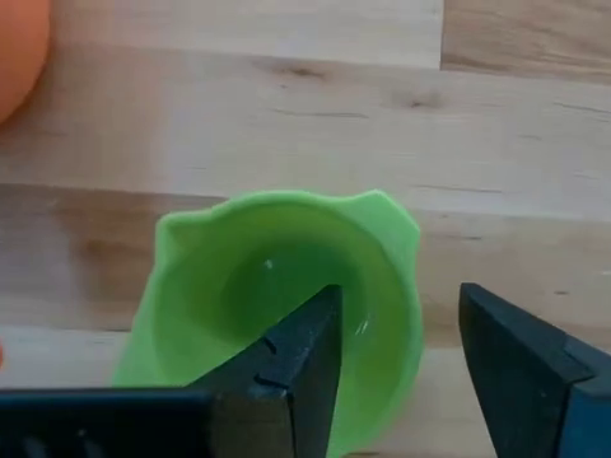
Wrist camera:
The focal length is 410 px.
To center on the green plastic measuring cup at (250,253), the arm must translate left.
